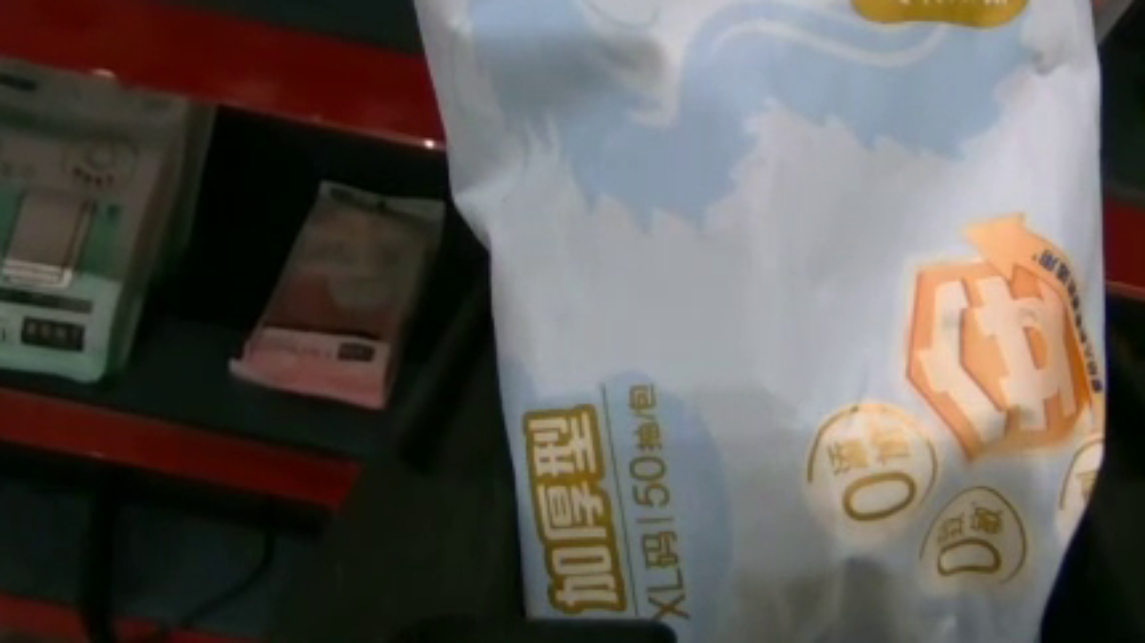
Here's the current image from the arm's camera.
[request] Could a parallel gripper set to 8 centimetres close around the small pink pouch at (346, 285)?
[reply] No.
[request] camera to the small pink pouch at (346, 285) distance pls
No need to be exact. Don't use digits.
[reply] Seventy-seven centimetres.
